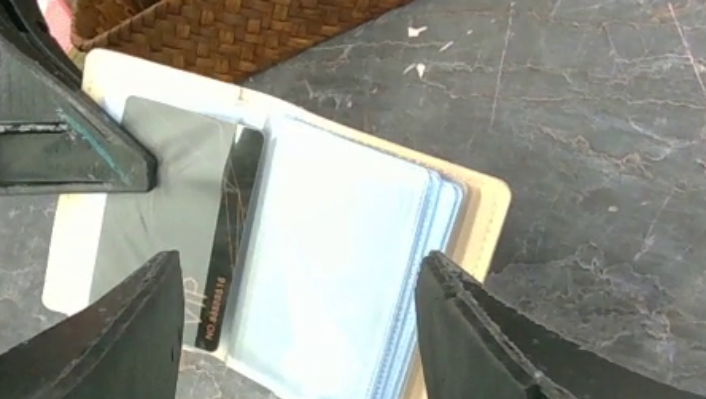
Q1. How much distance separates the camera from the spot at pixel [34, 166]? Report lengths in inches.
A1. 10 inches

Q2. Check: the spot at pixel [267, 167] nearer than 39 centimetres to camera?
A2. Yes

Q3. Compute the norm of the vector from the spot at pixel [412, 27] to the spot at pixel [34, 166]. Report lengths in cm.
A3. 21 centimetres

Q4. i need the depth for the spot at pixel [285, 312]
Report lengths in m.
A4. 0.23 metres

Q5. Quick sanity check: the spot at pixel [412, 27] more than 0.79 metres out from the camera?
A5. No

